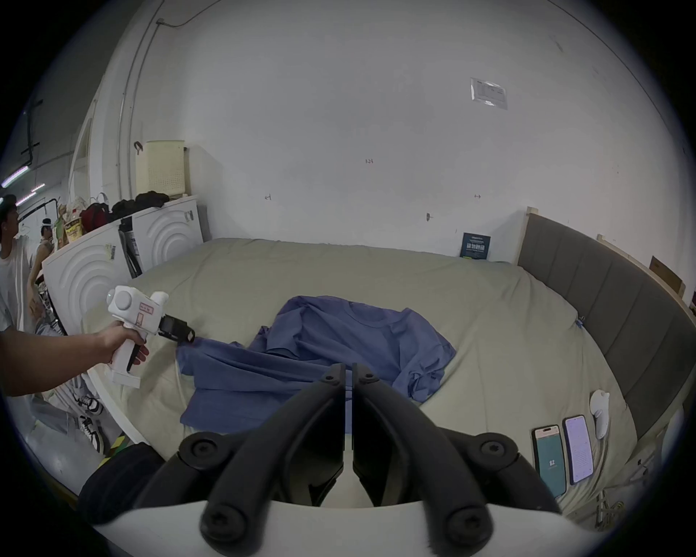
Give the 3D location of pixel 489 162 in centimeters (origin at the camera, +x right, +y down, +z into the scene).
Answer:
(77.6, -63.8, 83.3)

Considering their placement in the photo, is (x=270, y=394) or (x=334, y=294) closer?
(x=270, y=394)

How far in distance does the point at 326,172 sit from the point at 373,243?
0.496 metres

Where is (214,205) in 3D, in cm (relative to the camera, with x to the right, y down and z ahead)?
(-104.2, -57.4, 132.7)

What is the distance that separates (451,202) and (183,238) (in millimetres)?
1748

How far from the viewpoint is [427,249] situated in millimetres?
1127

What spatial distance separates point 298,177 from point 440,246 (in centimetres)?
93.3

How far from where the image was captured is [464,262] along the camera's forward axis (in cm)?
95.2

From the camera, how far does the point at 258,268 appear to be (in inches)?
32.65

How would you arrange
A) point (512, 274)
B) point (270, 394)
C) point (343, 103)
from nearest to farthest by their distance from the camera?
point (270, 394)
point (512, 274)
point (343, 103)

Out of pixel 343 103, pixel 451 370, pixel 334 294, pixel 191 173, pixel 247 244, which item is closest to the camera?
pixel 451 370

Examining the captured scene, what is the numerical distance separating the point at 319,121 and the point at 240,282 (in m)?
0.968

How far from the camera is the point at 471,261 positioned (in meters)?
0.966

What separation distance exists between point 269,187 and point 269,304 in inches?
36.52

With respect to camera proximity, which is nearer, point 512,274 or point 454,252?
point 512,274

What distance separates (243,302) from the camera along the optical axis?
0.595m

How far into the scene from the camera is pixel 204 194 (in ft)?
4.280

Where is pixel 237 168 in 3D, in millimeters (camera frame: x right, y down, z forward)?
(-765, -761, 1162)

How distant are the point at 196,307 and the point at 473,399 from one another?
0.795 m

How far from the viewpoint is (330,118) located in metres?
0.922

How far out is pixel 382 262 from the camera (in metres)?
0.919

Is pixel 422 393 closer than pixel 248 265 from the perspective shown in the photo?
Yes

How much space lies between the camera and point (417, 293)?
658 millimetres
